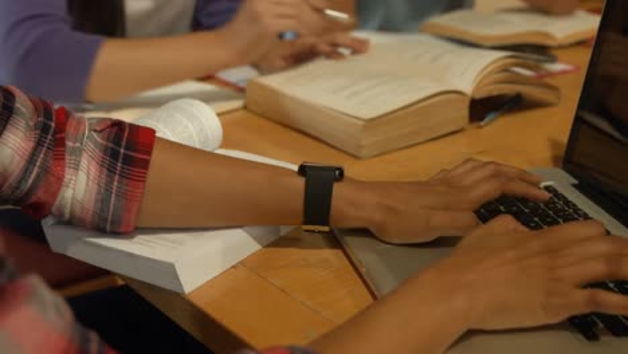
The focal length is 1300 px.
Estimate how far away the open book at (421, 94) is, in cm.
129.5
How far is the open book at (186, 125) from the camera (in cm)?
101.6
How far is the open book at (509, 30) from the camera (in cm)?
156.0
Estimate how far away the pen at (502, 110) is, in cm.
134.3
